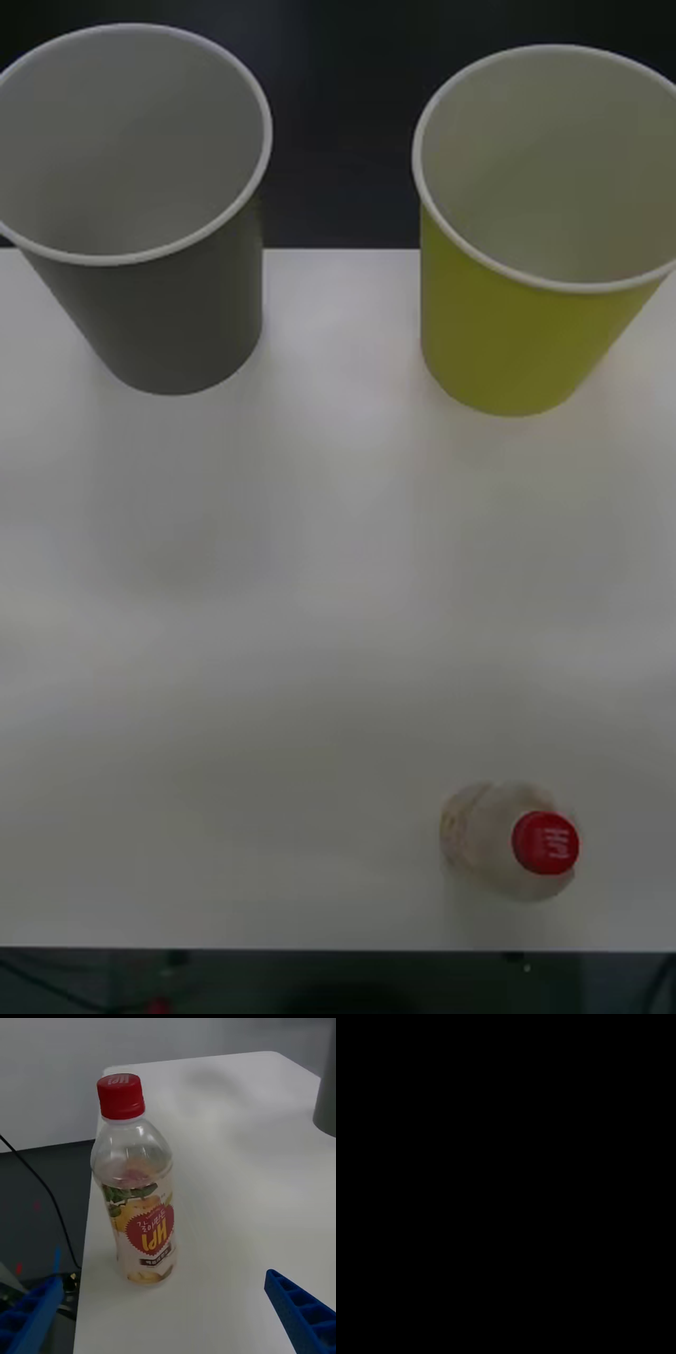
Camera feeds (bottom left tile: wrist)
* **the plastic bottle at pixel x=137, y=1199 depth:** 21.5 cm
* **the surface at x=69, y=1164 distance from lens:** 186.7 cm
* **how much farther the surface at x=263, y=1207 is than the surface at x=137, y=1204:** 16.8 cm
